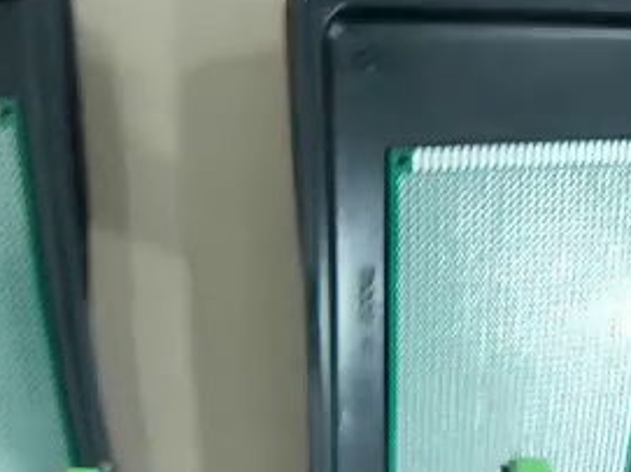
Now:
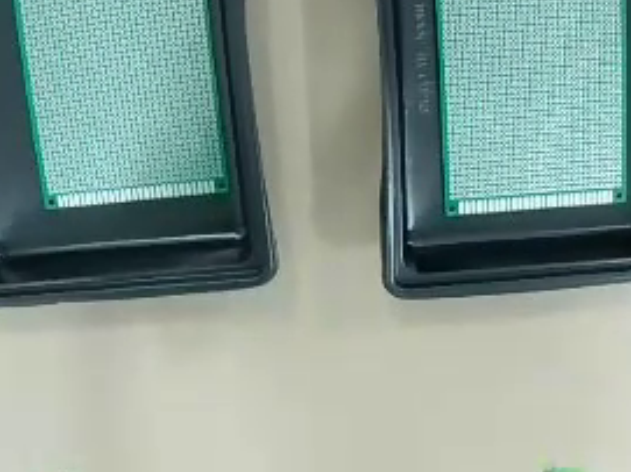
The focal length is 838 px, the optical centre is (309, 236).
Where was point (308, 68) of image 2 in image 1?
[194, 354]
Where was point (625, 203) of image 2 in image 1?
out of view
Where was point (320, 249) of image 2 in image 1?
out of view
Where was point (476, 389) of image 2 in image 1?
out of view
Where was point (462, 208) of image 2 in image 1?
out of view
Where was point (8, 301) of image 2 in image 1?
out of view
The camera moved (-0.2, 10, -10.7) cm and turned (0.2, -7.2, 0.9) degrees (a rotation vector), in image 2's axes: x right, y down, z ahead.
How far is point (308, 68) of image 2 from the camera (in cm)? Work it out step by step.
Same point in image 1: (194, 354)
Lens distortion: small
With the camera's turn undone = (194, 354) rotated by (-0.2, 7.2, -0.9) degrees = (302, 357)
Disparity in y = 357 - 68 = 289 px
Pixels from centre = 357 - 236 = 121 px
Depth = (focal length * move down - pixels from centre * move ahead) / disparity = (838 * 10 - 121 * (-10.7)) / 289 = (8380 - (-1294.7)) / 289 = 9674.7 / 289 = 33.5 cm
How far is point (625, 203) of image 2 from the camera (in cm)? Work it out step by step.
Same point in image 1: out of view, so can't triangulate
Estimated depth: about 34.6 cm
